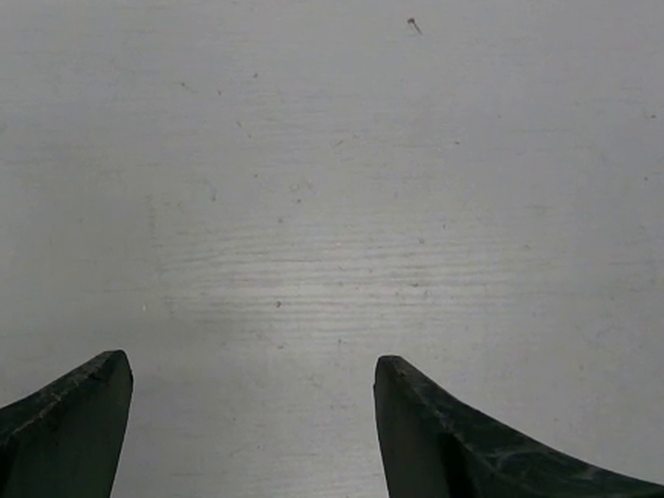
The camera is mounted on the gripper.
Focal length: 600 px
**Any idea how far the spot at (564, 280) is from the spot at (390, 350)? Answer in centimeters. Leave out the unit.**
10

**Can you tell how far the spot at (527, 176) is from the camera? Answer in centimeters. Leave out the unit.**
33

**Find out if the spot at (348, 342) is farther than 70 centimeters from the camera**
No.

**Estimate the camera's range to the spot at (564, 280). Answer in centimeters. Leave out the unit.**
33

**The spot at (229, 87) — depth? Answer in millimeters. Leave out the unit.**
309

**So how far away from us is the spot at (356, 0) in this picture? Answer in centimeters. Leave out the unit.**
33

